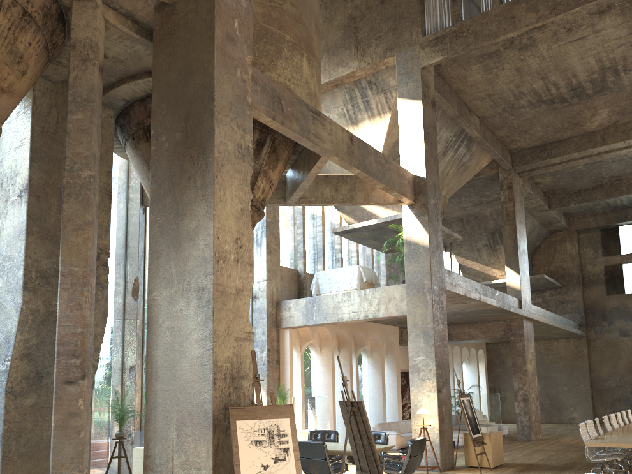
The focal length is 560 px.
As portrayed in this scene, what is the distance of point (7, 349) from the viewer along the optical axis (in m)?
7.69

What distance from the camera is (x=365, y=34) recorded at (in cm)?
1431

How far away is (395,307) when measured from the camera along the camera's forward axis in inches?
498

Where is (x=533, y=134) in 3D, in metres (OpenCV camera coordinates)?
(6.69, -3.12, 17.81)

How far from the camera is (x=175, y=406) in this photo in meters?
5.80

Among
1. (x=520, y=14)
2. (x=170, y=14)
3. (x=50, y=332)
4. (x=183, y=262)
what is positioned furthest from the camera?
(x=520, y=14)

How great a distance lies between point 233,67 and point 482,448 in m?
8.96

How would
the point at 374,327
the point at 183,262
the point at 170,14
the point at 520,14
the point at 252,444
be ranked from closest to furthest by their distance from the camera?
the point at 252,444 → the point at 183,262 → the point at 170,14 → the point at 520,14 → the point at 374,327

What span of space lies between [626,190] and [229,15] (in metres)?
19.7

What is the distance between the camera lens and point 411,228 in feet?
40.7

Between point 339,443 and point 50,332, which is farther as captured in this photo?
point 339,443

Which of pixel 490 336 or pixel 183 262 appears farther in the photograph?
pixel 490 336

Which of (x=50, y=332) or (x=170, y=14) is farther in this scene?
(x=50, y=332)

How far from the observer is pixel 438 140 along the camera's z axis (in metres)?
16.5

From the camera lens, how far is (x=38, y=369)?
7.88m

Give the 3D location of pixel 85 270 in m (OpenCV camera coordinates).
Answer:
(-2.57, 0.37, 6.26)

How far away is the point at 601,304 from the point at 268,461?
23803 millimetres

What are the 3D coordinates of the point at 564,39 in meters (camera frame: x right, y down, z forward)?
(5.58, -4.37, 13.27)

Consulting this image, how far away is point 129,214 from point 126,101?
3.23 meters

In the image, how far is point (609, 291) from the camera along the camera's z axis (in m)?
24.9

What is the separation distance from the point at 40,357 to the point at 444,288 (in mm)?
8159

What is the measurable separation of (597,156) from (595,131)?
90 cm

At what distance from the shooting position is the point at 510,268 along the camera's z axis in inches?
717
